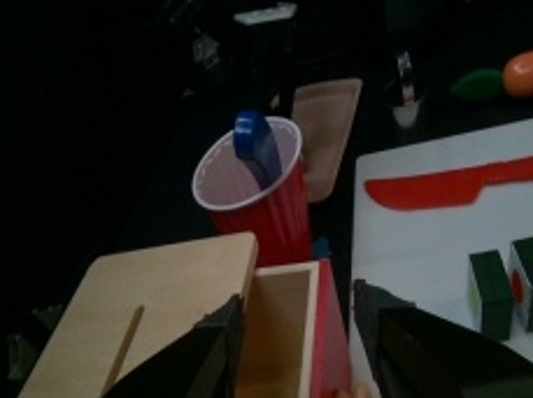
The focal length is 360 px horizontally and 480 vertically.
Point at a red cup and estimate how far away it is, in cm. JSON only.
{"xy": [278, 215], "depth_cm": 26.4}
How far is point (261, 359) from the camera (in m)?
0.264
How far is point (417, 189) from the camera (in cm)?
33.6
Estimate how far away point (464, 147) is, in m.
0.348
